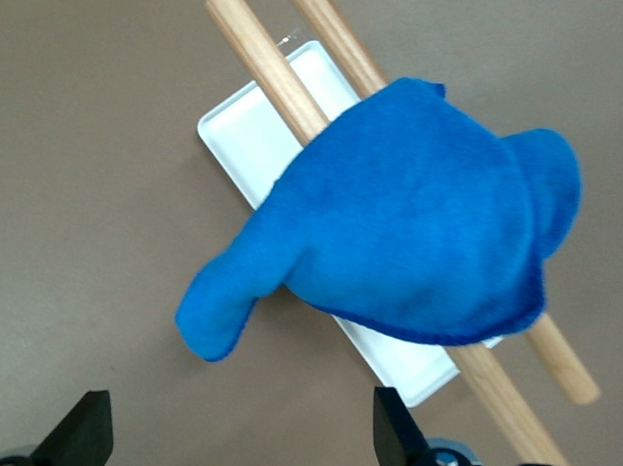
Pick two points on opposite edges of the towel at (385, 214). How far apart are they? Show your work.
True size ≈ 12.6 cm
Endpoints: (246, 223), (579, 202)
Size in the image = sqrt((579 - 246)^2 + (223 - 202)^2) = 334 px
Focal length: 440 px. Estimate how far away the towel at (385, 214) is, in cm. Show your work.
Depth = focal length * true size / size in the image = 440 * 12.6 / 334 = 16.6 cm
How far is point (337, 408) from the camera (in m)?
0.298
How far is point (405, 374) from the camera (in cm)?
29.9
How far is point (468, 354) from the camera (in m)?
0.173
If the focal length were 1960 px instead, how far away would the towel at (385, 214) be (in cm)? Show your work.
Depth = focal length * true size / size in the image = 1960 * 12.6 / 334 = 73.9 cm
